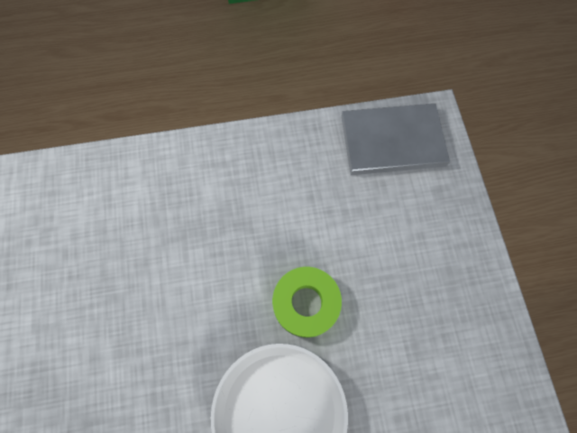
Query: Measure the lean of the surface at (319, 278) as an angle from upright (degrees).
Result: 90
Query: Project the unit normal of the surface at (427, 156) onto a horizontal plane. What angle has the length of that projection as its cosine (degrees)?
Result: 90
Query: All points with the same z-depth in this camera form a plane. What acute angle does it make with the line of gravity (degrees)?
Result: 71
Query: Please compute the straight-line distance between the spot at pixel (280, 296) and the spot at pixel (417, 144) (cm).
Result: 23.9
